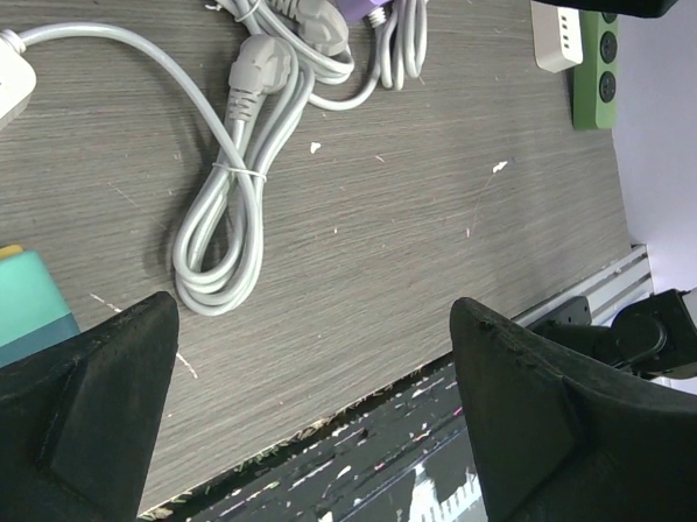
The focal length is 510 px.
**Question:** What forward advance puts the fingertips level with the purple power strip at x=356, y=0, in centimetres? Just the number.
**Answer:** 30

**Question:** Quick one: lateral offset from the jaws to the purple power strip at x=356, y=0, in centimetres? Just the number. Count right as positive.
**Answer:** 3

